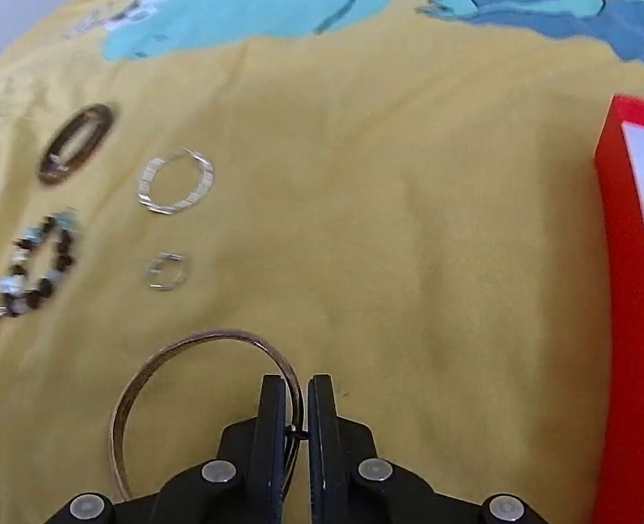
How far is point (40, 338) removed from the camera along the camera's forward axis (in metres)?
0.17

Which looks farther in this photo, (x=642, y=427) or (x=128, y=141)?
(x=128, y=141)

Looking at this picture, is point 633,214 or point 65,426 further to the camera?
point 65,426

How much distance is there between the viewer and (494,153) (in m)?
0.18

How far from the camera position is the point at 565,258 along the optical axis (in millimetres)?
147

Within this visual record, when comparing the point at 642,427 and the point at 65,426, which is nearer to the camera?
the point at 642,427

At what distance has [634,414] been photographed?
3.65 inches

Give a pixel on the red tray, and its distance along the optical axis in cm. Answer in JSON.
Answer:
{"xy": [623, 292], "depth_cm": 12.3}

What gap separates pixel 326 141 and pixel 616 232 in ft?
0.47

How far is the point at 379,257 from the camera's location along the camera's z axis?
16.5 cm

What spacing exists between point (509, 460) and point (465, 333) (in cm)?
4.7

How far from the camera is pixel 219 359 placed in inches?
6.00

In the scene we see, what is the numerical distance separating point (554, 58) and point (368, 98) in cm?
13.2

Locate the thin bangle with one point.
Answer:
(190, 381)

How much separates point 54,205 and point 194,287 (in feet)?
0.46

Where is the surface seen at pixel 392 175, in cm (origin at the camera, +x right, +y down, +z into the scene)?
(3.2, -3.9, 18.7)

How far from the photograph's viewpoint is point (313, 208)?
0.18m

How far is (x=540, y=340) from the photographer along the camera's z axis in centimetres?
13.2

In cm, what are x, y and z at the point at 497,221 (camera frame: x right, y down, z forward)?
(7.2, -1.7, 16.3)
